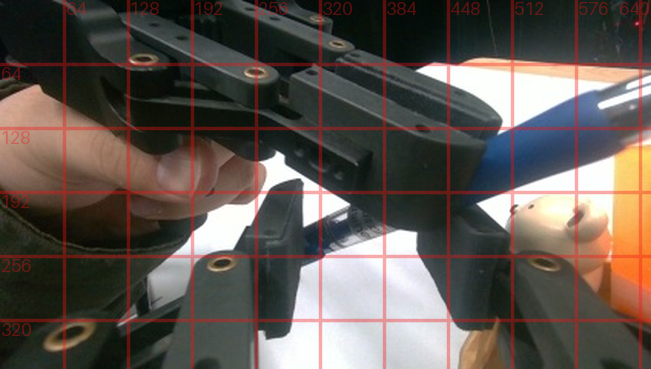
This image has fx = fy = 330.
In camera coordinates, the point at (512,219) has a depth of 0.104 m.
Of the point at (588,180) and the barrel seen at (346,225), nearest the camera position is the barrel seen at (346,225).
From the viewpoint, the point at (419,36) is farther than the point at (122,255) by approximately 1.102 m.
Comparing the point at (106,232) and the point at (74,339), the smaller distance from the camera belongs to the point at (74,339).
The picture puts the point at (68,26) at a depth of 0.066 m.
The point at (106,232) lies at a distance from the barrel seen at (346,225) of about 0.106 m.
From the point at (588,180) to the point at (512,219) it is 0.202 m.
